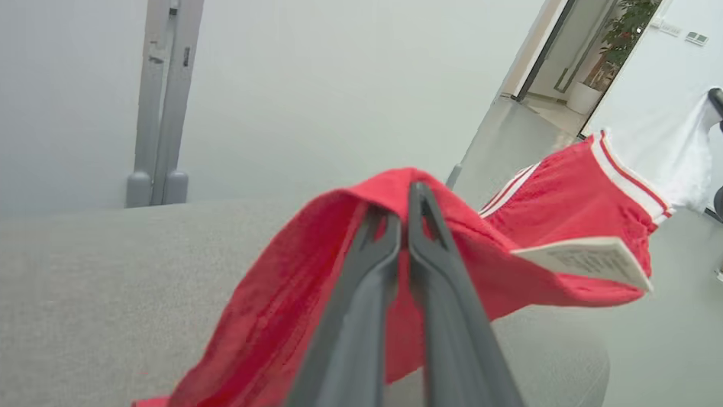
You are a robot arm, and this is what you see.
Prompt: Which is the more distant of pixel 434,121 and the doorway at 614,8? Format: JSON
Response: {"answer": "doorway at 614,8"}

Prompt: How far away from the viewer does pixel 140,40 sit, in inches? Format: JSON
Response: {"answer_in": 24}

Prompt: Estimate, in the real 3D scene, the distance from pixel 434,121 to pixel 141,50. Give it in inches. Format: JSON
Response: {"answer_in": 31}

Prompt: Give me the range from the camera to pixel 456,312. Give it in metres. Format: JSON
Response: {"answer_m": 0.07}

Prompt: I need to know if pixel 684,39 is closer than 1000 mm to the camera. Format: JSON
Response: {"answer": false}

